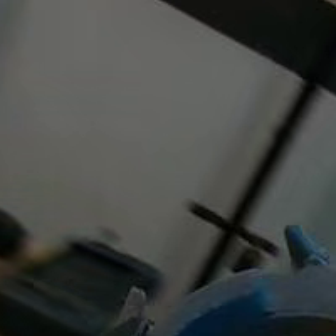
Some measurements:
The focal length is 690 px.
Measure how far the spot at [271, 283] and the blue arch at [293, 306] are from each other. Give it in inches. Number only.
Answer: 0.2
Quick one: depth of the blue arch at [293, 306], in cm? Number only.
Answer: 10.4
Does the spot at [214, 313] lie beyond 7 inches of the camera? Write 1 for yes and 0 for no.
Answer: 0
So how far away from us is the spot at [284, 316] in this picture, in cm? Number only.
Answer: 10.4
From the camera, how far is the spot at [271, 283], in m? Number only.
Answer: 0.106
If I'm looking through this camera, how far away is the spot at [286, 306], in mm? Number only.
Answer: 105
